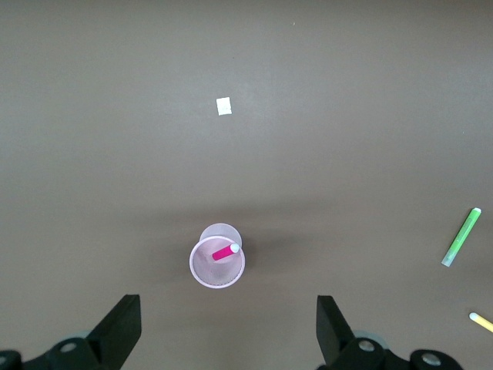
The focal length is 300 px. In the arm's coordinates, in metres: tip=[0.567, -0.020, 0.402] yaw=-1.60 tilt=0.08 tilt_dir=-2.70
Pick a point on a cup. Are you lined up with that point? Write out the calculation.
Cup: pixel (207, 270)
Where the gripper would land: (235, 186)
Gap right in the image ~ -0.053 m
Gap up in the image ~ -0.139 m
Image right, in the arm's axes = (cos(yaw), sin(yaw)) = (cos(-1.60), sin(-1.60)) = (-0.029, -1.000)
Image up, in the arm's axes = (-sin(yaw), cos(yaw)) = (1.000, -0.029)
Move = gap right * image right + gap up * image up = -0.053 * (-0.029, -1.000) + (-0.139) * (1.000, -0.029) = (-0.137, 0.057) m
Target = tip + move = (0.567, -0.020) + (-0.137, 0.057) = (0.430, 0.037) m
Distance to move = sqrt((-0.137)**2 + 0.057**2) = 0.148 m
Lined up (within 0.02 m)? 0.148 >= 0.02, so no
